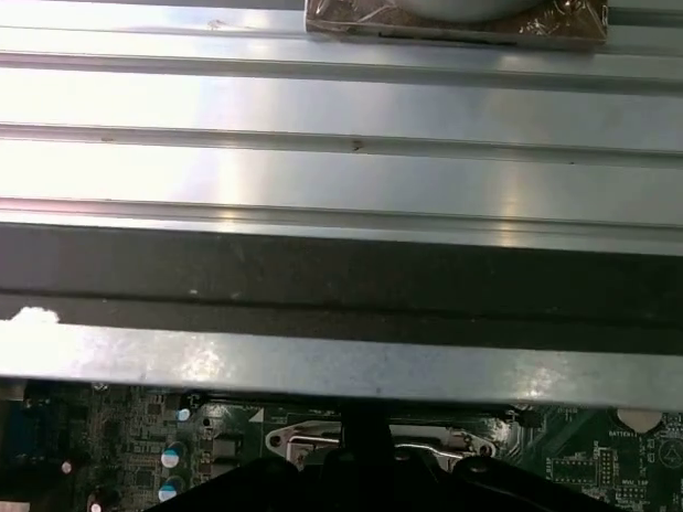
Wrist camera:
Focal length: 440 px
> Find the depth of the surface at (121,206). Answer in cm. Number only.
22.7
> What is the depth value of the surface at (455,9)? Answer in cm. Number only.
22.0
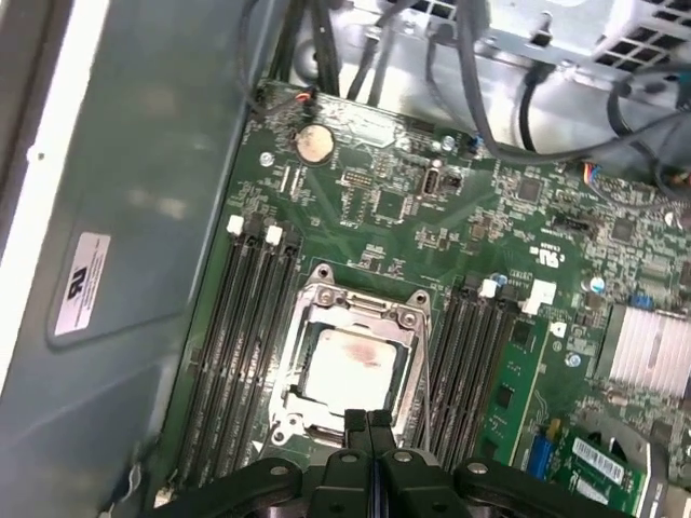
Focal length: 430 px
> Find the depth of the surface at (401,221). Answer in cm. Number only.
23.7
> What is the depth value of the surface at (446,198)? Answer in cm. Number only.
23.8
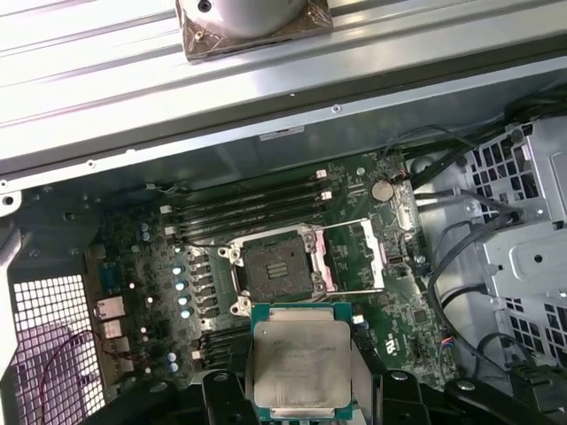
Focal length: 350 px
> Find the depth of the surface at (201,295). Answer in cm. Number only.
33.1
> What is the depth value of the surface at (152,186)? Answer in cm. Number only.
29.9
